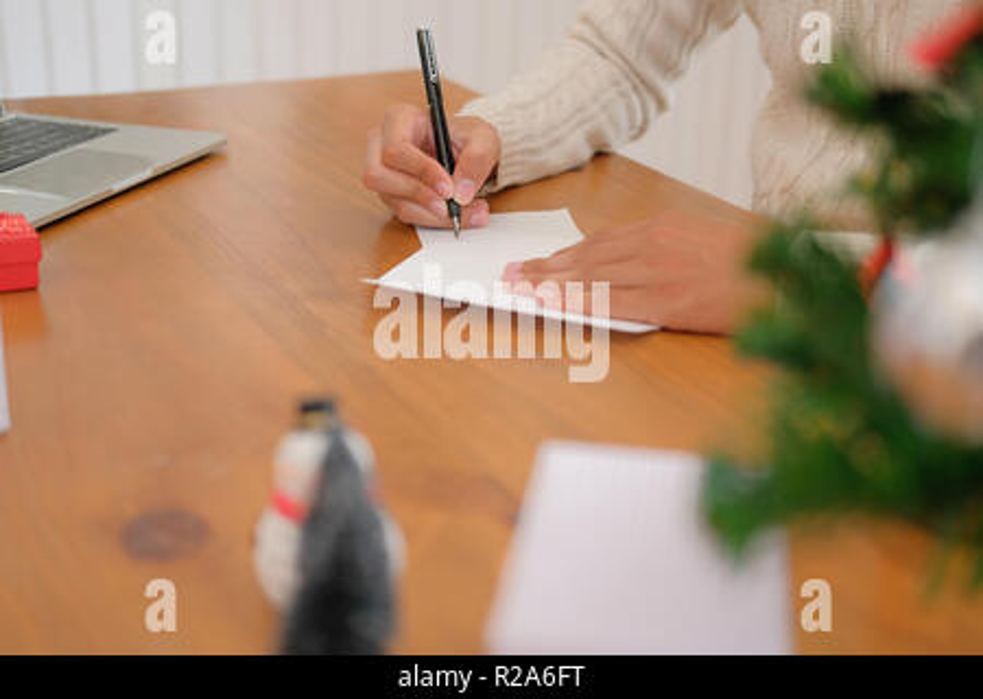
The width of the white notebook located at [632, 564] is 12.3 centimetres.
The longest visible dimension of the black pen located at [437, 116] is 14.7 centimetres.
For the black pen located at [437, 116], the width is 1.1 centimetres.
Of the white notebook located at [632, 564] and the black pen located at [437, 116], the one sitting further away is the black pen.
